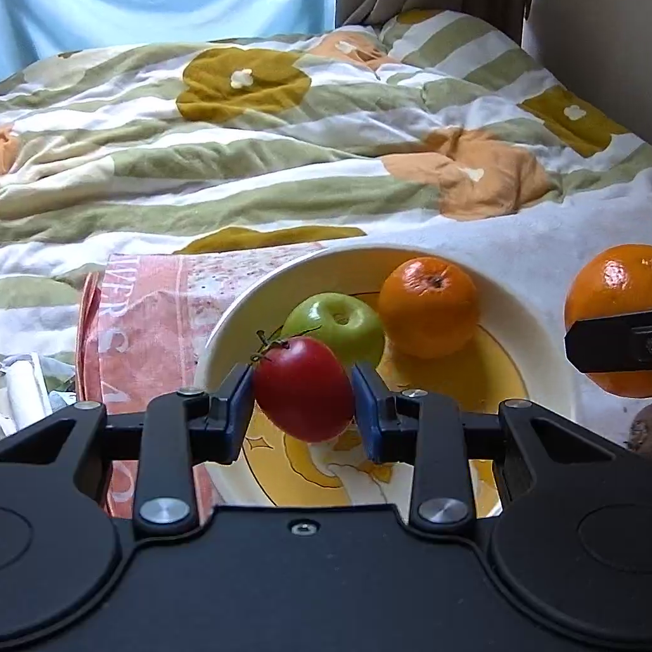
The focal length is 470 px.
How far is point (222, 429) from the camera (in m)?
0.10
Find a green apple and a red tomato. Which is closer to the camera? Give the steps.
Green apple: pixel (334, 319), depth ≈ 23.3 cm
Red tomato: pixel (302, 387), depth ≈ 13.5 cm
Depths: 13.5 < 23.3
Closer to the camera: red tomato
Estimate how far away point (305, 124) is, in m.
0.79
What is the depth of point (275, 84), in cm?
84.3
